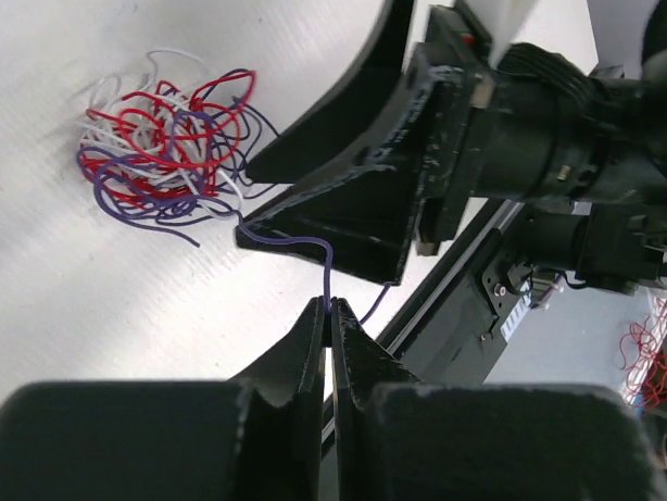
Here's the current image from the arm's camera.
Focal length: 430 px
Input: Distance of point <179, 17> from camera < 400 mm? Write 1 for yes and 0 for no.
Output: 1
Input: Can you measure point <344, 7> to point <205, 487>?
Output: 347 mm
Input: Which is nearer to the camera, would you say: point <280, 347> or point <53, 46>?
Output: point <280, 347>
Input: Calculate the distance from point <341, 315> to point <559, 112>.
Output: 117 mm
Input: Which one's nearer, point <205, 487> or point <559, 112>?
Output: point <205, 487>
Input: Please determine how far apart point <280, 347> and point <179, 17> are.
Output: 232 mm
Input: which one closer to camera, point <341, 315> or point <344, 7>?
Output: point <341, 315>
